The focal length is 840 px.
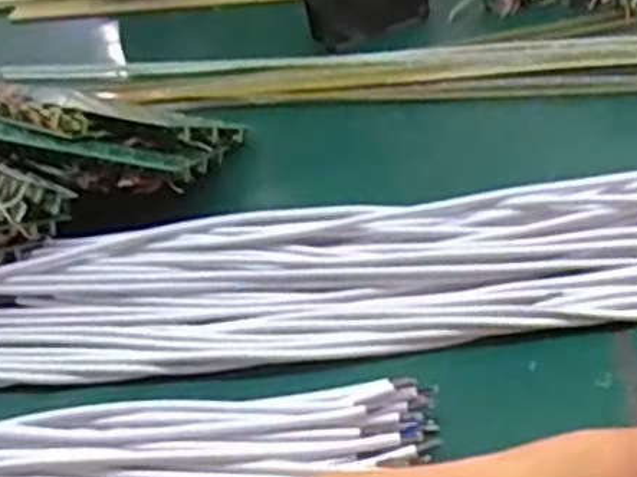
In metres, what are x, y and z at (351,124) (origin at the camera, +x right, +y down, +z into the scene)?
(0.030, -0.099, 0.741)

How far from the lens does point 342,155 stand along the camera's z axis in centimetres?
72.4

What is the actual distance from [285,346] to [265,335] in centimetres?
1.6

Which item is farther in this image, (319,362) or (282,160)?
(282,160)

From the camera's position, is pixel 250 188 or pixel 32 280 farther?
pixel 250 188

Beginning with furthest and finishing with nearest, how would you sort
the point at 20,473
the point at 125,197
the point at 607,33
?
the point at 607,33 → the point at 125,197 → the point at 20,473

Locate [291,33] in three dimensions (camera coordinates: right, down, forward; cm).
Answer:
(-3.3, -26.8, 113.4)

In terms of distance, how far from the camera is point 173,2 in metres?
1.139

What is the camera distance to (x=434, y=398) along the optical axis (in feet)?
1.488

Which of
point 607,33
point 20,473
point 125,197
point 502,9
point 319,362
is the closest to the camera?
point 20,473

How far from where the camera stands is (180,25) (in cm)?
113.8

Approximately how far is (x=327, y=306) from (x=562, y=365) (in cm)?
15.3

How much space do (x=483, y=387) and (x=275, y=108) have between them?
400 mm

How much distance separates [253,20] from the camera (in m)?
1.130

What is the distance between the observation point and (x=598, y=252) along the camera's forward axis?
0.512 m

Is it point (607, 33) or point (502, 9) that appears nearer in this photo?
point (607, 33)

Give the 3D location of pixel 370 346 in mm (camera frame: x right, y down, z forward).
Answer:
(32, 66, 513)

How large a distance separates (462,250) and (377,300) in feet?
0.205

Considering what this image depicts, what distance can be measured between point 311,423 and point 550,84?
430mm

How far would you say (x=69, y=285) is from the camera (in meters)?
0.602

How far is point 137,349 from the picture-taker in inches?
21.58

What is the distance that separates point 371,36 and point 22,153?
0.391m

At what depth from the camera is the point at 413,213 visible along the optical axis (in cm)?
54.7
